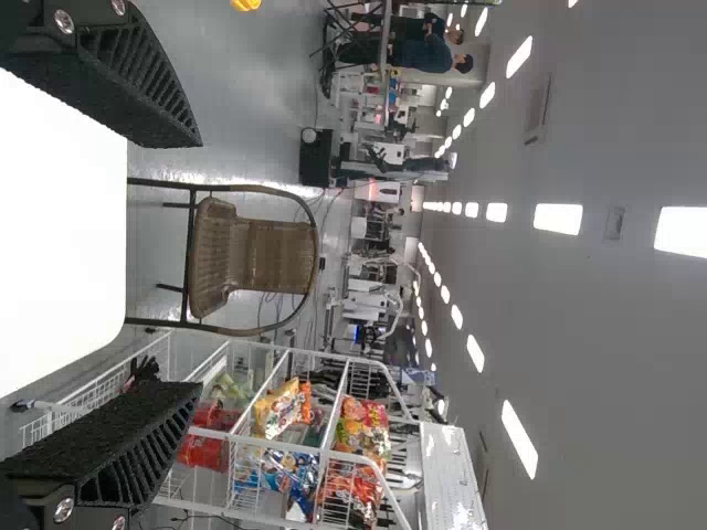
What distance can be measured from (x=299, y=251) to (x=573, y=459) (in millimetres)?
3078

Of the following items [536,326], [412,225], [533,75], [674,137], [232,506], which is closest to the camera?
[232,506]

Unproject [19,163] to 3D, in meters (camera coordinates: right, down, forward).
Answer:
(-0.332, -0.097, 0.422)

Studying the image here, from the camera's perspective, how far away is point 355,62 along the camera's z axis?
5.529 m

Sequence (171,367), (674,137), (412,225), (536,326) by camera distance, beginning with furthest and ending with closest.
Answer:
1. (412,225)
2. (536,326)
3. (674,137)
4. (171,367)

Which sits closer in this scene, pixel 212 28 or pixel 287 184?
pixel 212 28

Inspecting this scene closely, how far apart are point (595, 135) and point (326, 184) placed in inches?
99.58

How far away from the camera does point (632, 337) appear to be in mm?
2909

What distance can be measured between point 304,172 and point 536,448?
3.634 meters

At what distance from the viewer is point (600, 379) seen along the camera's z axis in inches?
128.88

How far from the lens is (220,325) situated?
2.892 metres

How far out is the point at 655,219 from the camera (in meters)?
2.802

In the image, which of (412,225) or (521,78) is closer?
(521,78)

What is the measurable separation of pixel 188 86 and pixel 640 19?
3.330 meters

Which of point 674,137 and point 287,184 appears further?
point 287,184

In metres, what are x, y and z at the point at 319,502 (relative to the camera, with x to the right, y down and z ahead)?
(-0.116, 0.726, 1.301)

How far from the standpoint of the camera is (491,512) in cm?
547.2

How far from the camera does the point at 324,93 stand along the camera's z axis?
5248mm

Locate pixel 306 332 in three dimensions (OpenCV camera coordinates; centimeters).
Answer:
(-71.8, 97.8, 603.6)

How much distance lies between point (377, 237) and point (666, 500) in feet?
23.523

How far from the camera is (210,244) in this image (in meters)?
1.585

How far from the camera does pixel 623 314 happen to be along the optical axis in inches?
119.84

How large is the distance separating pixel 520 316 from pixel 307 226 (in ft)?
13.286
